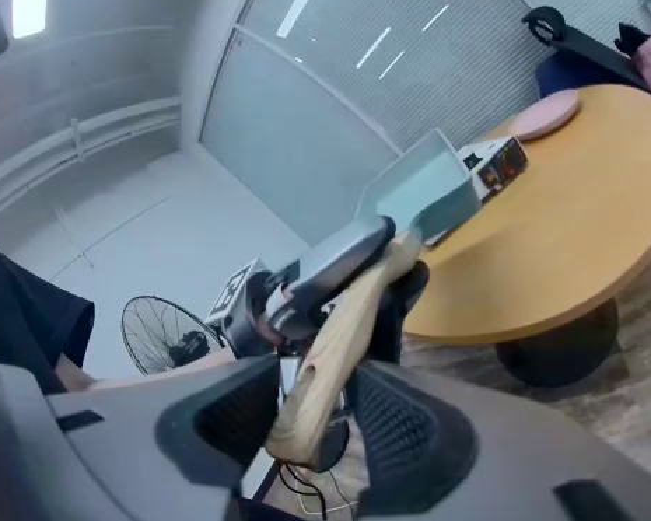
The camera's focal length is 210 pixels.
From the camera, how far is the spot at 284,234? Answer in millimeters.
roughly 1800 mm
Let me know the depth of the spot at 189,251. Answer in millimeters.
roughly 1375 mm
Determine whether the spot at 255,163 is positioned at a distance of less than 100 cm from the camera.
nope
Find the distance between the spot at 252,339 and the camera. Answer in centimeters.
roughly 14.0 cm
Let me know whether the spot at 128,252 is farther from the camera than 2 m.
nope
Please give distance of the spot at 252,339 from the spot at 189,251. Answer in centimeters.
roughly 155.3 cm
